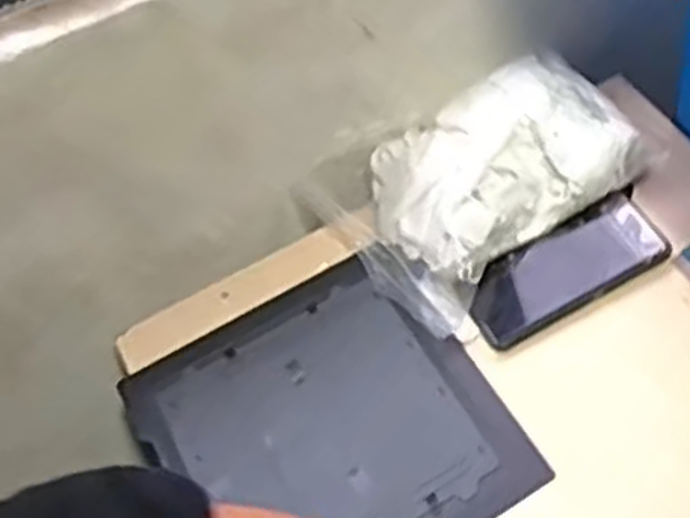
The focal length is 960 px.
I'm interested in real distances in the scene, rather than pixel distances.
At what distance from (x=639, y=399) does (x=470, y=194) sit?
7.51 inches

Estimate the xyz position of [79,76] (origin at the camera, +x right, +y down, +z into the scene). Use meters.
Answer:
(-0.163, -0.115, 0.619)

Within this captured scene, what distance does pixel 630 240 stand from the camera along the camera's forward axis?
2.349 feet

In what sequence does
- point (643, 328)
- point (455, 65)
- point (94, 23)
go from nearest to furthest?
point (94, 23)
point (643, 328)
point (455, 65)

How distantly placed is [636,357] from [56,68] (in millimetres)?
429

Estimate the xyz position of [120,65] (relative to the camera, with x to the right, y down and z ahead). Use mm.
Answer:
(-141, -124, 628)

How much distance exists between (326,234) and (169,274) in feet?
0.412

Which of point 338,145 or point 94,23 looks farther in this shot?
point 338,145

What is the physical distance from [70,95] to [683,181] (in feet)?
1.501

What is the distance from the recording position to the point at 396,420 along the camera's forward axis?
674 millimetres

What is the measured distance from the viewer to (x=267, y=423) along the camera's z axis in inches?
27.08

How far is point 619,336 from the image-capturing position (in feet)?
2.231

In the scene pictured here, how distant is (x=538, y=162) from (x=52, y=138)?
34.0 cm

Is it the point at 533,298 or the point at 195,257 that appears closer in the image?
the point at 533,298

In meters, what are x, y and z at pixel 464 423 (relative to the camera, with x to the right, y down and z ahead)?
(0.083, 0.113, 0.668)

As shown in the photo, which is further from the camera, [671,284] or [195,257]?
[195,257]

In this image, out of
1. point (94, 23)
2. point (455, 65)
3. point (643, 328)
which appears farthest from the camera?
point (455, 65)

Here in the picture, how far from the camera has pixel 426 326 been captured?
707 millimetres

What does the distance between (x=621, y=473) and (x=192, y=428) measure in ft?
0.967

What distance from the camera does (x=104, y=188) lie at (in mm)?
690

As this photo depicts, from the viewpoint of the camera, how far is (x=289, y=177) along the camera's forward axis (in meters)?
0.764

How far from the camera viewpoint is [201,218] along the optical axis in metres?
0.757

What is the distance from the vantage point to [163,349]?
0.744 metres
